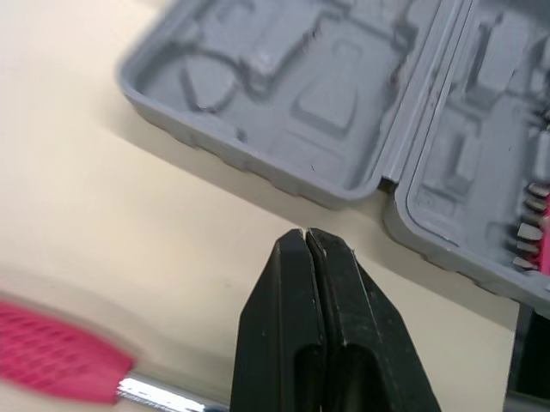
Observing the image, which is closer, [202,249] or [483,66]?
[202,249]

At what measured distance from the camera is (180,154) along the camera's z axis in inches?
6.11

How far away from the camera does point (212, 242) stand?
0.144m

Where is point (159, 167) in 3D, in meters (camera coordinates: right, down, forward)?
(-0.053, -0.018, 0.152)

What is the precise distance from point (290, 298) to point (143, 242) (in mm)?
97

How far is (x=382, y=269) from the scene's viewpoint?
149mm

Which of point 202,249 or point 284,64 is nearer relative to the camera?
point 202,249

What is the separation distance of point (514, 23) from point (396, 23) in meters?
0.065

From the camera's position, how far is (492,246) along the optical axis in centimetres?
15.3

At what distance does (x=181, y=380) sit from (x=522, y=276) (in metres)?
0.138

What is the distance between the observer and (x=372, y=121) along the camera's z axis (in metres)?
0.167

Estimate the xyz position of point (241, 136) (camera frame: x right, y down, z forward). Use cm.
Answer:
(-1.6, -3.1, 14.6)

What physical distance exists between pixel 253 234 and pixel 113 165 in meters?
0.070

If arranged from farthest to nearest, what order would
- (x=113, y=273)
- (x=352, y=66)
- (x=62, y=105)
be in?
(x=352, y=66)
(x=62, y=105)
(x=113, y=273)

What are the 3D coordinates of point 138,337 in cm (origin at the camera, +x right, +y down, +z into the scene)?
(-5.3, 5.0, 12.9)

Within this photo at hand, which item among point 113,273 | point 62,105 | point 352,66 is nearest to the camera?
point 113,273

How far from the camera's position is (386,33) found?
18.8cm

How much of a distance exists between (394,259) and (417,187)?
3.4cm

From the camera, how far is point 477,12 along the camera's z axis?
0.188 meters

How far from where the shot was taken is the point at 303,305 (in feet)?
0.204

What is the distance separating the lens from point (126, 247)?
0.456ft

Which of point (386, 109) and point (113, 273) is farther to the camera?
point (386, 109)

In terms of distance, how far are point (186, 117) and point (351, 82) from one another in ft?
0.292
